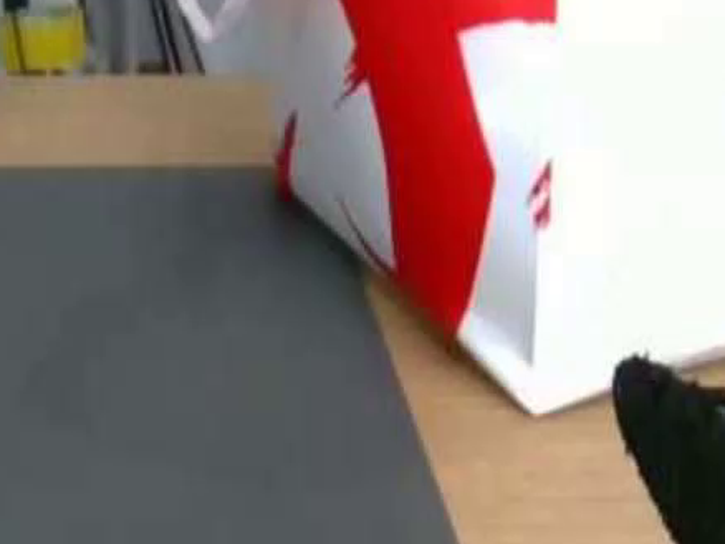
(1) Tell me the distance between the camera and pixel (x=619, y=288).
Solution: 0.404m
(2) Which of pixel (x=110, y=386) and pixel (x=330, y=308) is at the greater distance from the camera?
Solution: pixel (x=330, y=308)
(3) Pixel (x=244, y=333) or pixel (x=538, y=296), farther from camera?
Solution: pixel (x=244, y=333)
(4) Report the depth value at pixel (x=439, y=318).
Solution: 0.422m
